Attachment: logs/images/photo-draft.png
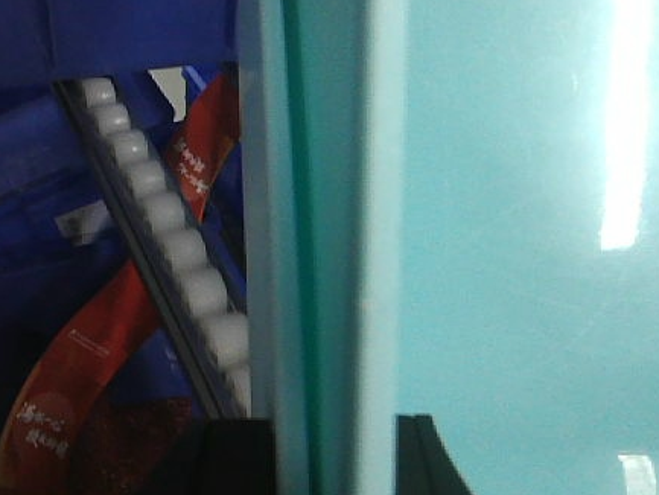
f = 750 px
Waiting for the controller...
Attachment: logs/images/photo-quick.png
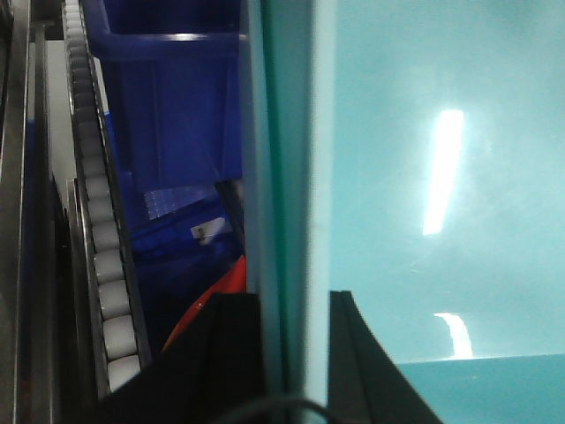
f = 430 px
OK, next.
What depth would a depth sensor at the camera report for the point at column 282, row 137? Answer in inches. 4.2 in.
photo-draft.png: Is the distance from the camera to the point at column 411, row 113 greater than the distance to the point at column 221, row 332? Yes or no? No.
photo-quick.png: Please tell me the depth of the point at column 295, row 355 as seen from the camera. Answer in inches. 3.2 in.
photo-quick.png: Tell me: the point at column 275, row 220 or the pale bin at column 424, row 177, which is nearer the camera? The point at column 275, row 220.
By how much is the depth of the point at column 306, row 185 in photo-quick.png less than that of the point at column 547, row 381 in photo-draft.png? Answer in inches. 4.2 in.
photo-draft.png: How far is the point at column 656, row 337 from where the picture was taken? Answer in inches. 7.9 in.
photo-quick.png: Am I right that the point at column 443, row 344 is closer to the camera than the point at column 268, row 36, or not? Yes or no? No.
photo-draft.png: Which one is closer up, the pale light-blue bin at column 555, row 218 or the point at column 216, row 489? The point at column 216, row 489.
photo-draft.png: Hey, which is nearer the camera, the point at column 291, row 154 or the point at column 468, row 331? The point at column 291, row 154.
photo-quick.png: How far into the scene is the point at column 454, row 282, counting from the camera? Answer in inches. 7.6 in.
